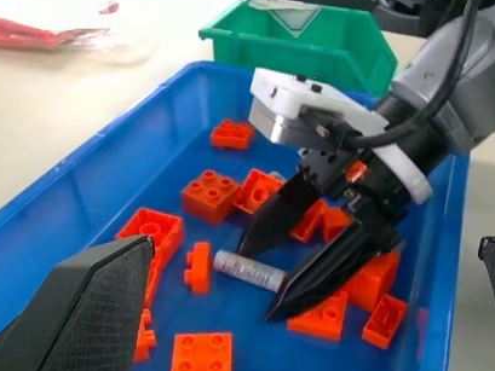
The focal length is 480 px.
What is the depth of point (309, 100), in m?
0.22
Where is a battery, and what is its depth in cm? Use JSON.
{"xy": [228, 262], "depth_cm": 27.8}
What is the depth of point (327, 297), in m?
0.26
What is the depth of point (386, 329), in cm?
25.1
